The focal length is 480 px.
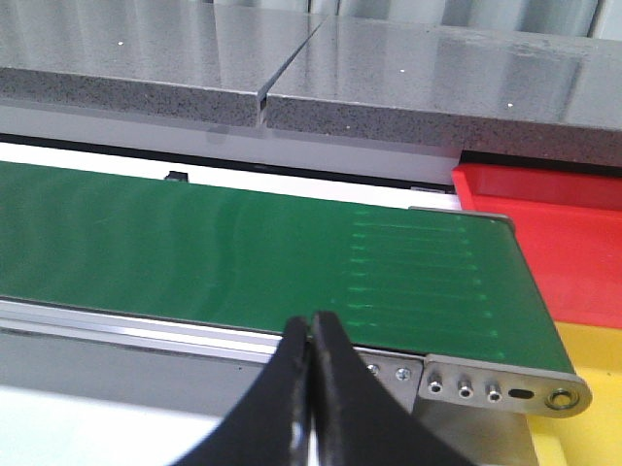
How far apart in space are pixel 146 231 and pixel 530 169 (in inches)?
15.92

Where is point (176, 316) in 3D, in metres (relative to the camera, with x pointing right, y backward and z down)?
(-0.070, -0.254, 0.051)

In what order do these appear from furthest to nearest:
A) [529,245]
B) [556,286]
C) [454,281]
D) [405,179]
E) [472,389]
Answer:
1. [405,179]
2. [529,245]
3. [556,286]
4. [454,281]
5. [472,389]

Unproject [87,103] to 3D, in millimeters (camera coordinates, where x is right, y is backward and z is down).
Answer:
(-246, -540, -133)

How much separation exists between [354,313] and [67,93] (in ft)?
1.456

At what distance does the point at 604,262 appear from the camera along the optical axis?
1.442ft

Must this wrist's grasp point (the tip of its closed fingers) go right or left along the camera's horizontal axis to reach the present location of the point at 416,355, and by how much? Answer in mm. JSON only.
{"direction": "right", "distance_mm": 51}

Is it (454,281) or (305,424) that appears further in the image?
(454,281)

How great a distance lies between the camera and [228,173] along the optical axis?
0.559 meters

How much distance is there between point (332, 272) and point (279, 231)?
0.055m

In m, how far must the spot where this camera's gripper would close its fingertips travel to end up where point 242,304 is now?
0.154

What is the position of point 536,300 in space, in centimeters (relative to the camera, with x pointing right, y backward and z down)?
(13.5, -28.4, 4.6)

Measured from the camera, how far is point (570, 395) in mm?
234

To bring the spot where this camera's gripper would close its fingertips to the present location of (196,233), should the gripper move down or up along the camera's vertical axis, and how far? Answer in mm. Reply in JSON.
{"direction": "up", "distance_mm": 24}

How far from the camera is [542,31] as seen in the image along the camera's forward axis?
3.557 ft

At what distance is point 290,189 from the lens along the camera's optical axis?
1.747 ft

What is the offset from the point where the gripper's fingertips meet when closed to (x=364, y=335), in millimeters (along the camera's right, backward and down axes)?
(27, -133, 27)

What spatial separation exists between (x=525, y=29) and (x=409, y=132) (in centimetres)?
77.4

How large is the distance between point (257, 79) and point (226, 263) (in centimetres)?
32.3

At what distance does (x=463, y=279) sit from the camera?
0.296m

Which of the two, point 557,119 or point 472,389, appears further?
point 557,119

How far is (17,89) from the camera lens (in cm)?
54.1

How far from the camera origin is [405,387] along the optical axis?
0.248 m

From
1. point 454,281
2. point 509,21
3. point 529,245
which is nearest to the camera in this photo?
point 454,281

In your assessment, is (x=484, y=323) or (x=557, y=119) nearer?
(x=484, y=323)

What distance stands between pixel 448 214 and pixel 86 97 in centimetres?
41.5

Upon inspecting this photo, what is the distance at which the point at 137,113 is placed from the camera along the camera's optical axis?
1.768 feet
